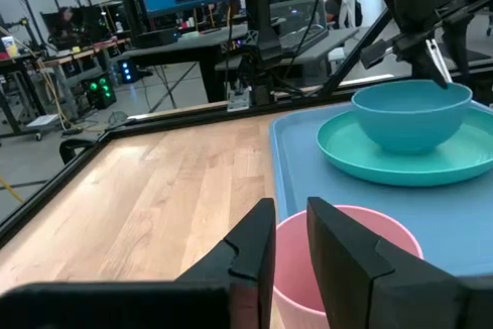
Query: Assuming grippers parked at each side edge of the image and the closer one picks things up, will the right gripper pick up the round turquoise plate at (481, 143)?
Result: Yes.
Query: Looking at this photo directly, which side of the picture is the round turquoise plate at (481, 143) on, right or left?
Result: Right.
